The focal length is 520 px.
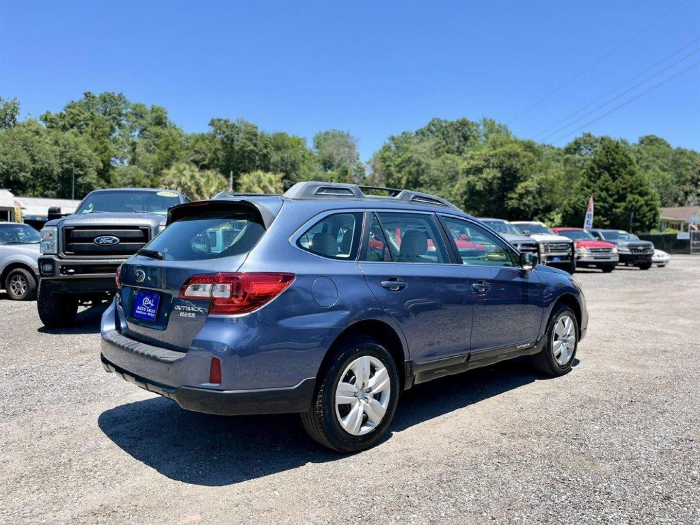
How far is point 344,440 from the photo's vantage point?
3.53m

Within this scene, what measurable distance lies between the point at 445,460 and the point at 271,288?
5.51 feet

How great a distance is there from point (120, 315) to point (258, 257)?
1.48m

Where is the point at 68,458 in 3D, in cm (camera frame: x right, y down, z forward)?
(-192, 134, 356)

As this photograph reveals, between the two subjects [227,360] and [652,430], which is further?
[652,430]

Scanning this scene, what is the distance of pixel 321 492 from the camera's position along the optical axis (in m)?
3.10

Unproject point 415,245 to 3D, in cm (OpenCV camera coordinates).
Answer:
(53, -14, 424)

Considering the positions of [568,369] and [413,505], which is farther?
[568,369]

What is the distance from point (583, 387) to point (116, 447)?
171 inches

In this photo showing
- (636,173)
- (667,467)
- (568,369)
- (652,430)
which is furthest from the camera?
(636,173)

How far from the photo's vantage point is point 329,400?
11.2 feet

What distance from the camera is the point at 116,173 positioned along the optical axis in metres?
71.8

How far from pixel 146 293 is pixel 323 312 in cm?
131

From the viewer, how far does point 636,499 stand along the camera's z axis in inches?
120

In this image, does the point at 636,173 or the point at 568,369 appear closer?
the point at 568,369

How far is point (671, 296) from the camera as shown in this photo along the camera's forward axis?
1286cm

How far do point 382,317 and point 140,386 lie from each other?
1.72 m

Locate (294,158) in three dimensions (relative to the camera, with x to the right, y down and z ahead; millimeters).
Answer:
(-7822, -14653, 73250)

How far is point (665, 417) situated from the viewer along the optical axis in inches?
173

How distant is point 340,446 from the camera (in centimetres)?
353

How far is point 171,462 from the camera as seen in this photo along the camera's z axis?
3.53 meters

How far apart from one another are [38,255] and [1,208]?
3045cm

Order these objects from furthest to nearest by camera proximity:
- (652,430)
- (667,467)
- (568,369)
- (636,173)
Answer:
(636,173)
(568,369)
(652,430)
(667,467)
